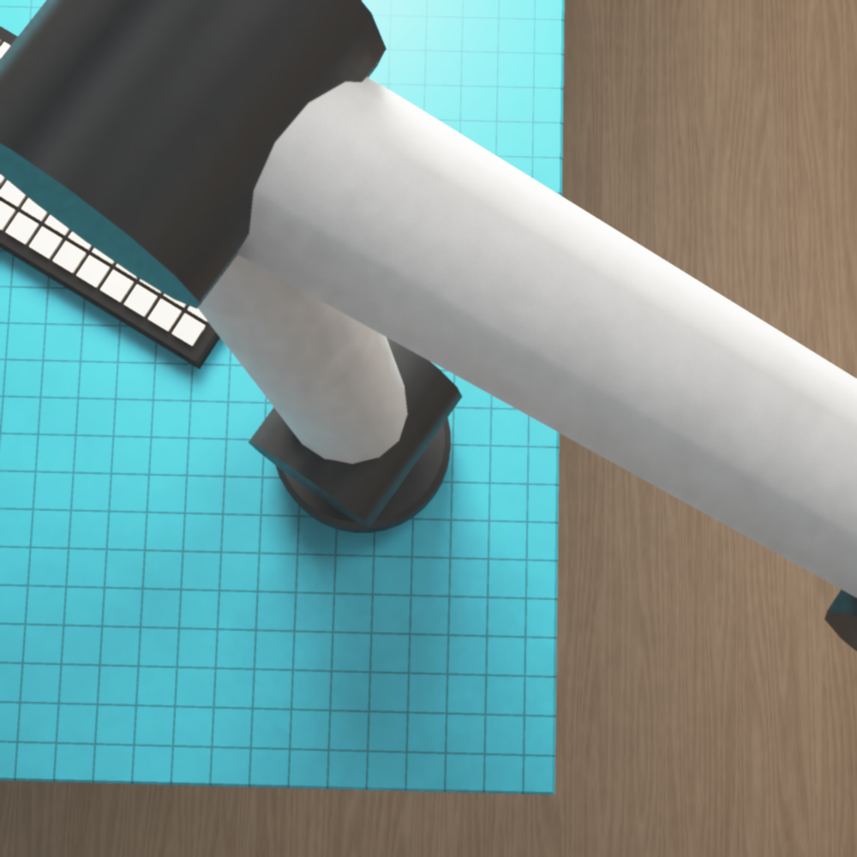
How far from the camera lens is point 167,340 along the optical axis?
3.292 feet

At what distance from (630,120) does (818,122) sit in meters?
0.24

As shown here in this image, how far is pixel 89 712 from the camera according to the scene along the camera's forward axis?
0.98 meters

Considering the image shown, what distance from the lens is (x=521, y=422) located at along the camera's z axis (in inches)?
39.71

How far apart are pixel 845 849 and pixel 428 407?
1.19m

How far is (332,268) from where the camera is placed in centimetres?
45.2

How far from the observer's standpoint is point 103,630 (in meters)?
0.99

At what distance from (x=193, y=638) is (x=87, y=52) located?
0.63 m

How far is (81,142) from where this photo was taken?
15.95 inches

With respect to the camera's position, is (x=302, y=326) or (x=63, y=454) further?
(x=63, y=454)

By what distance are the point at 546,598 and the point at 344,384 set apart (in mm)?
343

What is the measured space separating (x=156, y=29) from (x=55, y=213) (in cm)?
8.7

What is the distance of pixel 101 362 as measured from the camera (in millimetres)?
1015

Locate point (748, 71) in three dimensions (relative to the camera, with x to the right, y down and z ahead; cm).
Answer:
(41.7, -46.6, 197.2)

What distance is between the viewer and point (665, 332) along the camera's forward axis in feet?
1.56

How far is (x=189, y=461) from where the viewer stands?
1005 mm

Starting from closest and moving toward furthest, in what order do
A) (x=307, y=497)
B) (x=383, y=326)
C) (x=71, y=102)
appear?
(x=71, y=102) → (x=383, y=326) → (x=307, y=497)

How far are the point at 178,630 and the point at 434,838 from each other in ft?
3.02

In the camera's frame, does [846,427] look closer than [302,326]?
Yes

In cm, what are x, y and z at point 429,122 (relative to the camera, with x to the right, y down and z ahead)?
(0.0, -9.4, 46.2)

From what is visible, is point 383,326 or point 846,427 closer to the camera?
point 383,326

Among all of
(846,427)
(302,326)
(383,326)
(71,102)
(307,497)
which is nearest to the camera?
(71,102)

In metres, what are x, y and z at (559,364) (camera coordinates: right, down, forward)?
(0.041, -0.020, 0.470)
